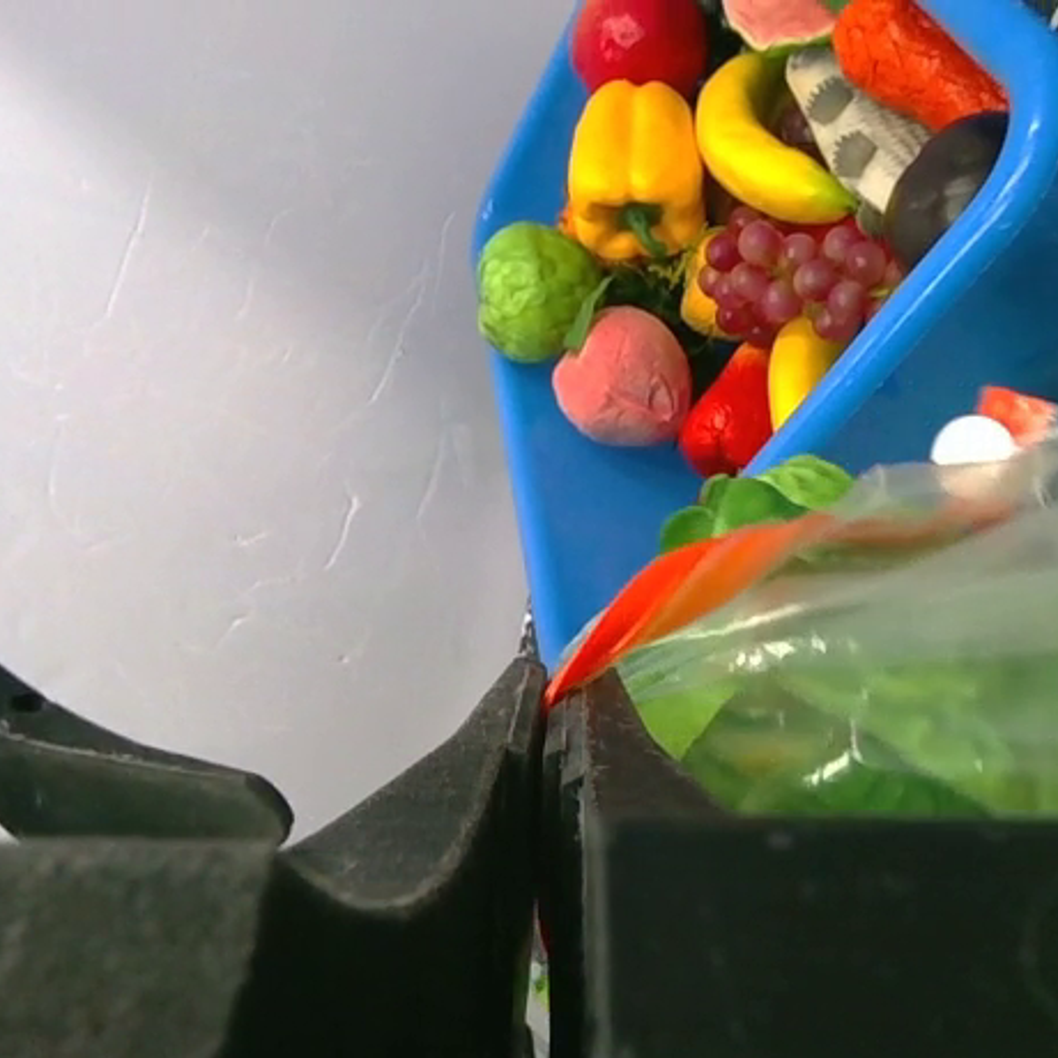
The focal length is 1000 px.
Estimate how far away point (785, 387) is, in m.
0.485
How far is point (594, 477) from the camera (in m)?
0.540
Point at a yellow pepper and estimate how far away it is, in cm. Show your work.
Location: (635, 182)
Edges: (629, 80), (640, 257)
Size in pixels = √((640 - 629)² + (257 - 80)²) = 177 px
Real size ≈ 8.9 cm
Distance = focal length · real size / size in pixels = 1000 · 8.9 / 177 = 50.3 cm
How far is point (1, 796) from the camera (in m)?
0.224
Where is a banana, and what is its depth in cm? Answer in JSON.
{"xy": [764, 171], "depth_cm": 46.2}
